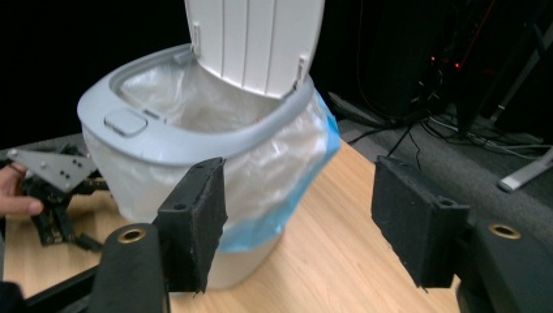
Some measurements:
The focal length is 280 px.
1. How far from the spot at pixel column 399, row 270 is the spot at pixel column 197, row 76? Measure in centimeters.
39 cm
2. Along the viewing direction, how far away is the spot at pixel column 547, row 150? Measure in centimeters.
166 cm
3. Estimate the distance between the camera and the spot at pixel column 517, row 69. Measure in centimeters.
170 cm
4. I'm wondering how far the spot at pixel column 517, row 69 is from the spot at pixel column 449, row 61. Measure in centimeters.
37 cm
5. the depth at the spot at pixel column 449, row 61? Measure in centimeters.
179 cm
